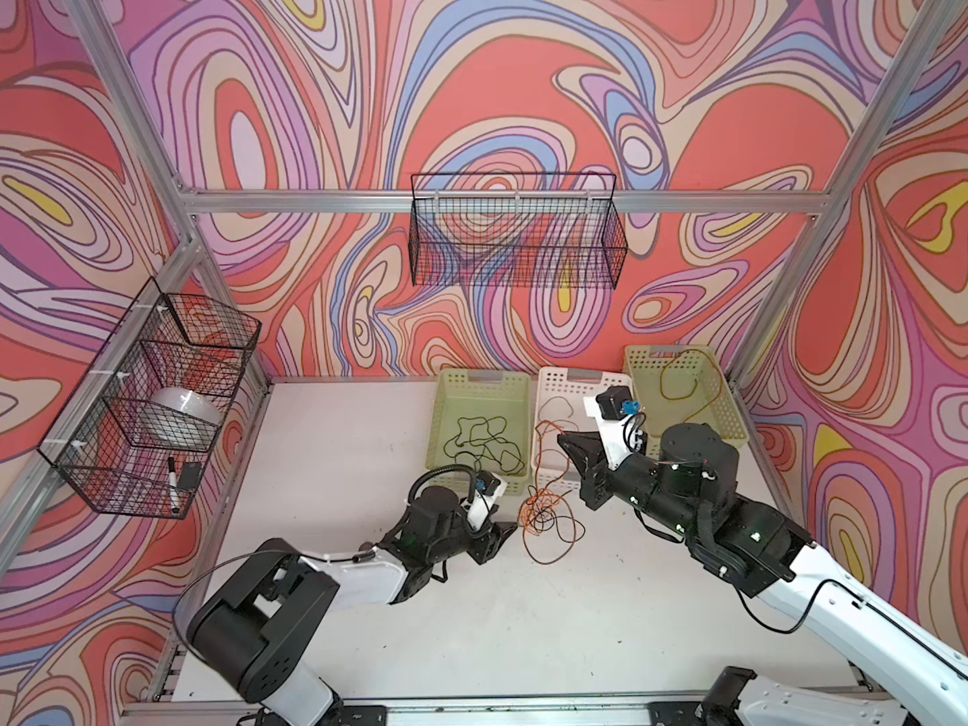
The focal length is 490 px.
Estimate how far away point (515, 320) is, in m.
1.17
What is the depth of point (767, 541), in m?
0.48
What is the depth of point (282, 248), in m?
1.01
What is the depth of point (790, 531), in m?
0.48
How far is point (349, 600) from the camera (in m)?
0.56
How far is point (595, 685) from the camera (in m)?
0.80
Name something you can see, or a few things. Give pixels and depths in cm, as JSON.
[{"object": "white bowl in wire basket", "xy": [176, 413], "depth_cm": 70.8}]
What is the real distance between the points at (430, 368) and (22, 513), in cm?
83.8
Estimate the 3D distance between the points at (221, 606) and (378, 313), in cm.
79.6
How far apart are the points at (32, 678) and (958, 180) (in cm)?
139.9
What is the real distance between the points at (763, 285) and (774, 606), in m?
0.87
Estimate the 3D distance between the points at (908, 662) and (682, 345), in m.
0.92
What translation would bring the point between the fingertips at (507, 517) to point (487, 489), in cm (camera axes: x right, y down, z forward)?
-3.8, -6.4, -11.6
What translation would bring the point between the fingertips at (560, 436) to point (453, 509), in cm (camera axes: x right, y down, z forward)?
-14.6, 10.6, 4.8
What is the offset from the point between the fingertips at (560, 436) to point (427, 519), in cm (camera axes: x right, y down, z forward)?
-18.2, 11.7, 2.5
